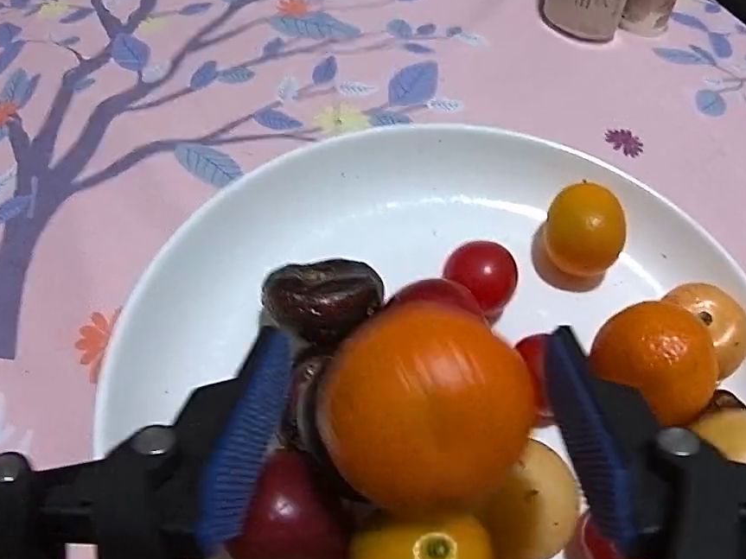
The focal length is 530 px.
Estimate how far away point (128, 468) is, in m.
0.064
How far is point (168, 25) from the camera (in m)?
0.351
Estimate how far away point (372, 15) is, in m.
0.377
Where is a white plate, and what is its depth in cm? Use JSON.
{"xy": [401, 196], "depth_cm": 23.5}
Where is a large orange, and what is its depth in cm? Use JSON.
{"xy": [424, 403], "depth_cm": 9.9}
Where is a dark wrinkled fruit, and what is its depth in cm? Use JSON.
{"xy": [319, 301], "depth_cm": 16.7}
